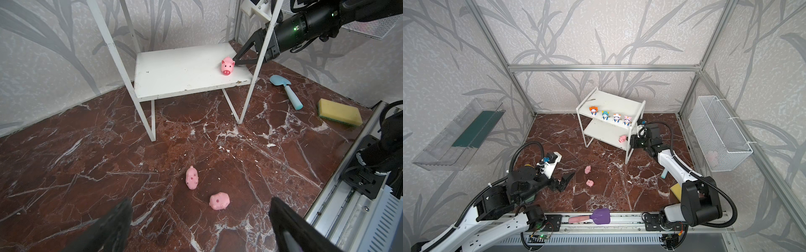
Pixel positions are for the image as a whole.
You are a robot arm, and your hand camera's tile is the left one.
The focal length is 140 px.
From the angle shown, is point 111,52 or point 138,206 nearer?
point 111,52

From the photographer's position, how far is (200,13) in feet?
2.236

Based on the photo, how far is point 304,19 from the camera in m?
0.277

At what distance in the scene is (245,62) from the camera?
1.161 ft

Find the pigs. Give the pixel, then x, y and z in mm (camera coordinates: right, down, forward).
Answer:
[227,67], at (65, -131, 344)

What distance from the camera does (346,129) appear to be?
46.0 centimetres

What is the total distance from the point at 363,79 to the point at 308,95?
0.696ft

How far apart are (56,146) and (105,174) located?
0.202 metres

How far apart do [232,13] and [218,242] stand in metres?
0.972

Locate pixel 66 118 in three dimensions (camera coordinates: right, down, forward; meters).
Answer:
(-0.473, -0.022, 0.497)

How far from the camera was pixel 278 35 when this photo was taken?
0.971 ft

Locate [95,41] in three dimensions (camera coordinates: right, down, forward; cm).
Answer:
(-37.0, -27.7, 49.9)

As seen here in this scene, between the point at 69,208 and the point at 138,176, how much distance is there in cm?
16.4

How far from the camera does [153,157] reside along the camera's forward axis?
0.410m

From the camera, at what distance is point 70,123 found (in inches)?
19.03

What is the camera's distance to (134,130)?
466mm

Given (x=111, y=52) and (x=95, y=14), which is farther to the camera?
(x=111, y=52)

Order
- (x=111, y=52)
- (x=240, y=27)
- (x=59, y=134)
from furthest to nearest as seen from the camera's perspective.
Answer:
(x=240, y=27) > (x=59, y=134) > (x=111, y=52)
